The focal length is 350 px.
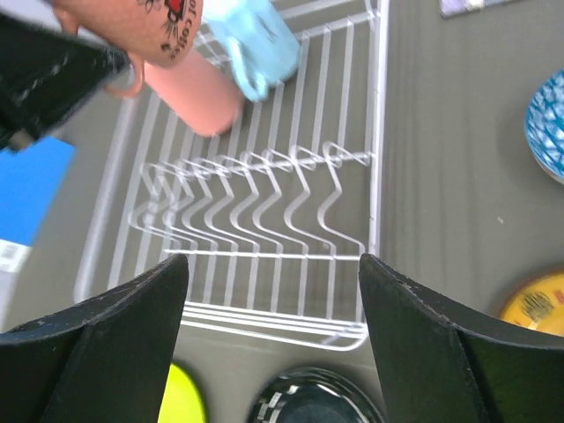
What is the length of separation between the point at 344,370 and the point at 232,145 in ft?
1.01

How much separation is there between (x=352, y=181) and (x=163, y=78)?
243 mm

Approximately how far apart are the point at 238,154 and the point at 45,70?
10.94 inches

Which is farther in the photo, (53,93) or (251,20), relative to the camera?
(251,20)

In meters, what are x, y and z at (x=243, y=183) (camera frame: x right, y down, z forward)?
(-0.050, -0.040, 0.447)

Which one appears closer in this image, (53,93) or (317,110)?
(53,93)

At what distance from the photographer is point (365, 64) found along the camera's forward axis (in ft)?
1.39

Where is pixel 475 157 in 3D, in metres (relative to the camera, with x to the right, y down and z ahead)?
(0.192, -0.057, 0.340)

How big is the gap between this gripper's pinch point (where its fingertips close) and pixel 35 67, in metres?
0.17

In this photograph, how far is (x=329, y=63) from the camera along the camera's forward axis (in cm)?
44.6

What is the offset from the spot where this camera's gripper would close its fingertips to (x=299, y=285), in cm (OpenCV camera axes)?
(2.2, 5.8, 22.8)

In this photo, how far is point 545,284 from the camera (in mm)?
280

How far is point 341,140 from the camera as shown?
0.40 metres

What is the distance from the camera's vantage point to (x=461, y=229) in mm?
327

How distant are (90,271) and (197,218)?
0.22 metres

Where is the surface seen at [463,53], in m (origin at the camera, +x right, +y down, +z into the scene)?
(0.200, -0.178, 0.377)

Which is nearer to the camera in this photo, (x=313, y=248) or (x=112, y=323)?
(x=112, y=323)

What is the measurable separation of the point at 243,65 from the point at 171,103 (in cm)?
10.4

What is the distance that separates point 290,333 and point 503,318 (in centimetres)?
19.9

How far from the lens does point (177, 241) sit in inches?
18.33

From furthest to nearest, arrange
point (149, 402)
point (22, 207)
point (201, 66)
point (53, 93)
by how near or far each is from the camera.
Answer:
point (22, 207) > point (201, 66) > point (53, 93) > point (149, 402)

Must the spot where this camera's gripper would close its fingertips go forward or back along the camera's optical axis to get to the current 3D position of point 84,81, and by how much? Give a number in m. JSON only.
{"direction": "forward", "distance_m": 0.064}

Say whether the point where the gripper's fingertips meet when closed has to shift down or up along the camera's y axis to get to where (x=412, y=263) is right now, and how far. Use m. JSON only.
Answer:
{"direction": "down", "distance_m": 0.028}

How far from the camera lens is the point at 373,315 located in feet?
0.42

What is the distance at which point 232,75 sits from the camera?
51.8cm

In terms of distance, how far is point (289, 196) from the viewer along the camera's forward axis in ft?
1.36

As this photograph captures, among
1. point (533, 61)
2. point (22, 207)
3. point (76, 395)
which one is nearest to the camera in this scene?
point (76, 395)
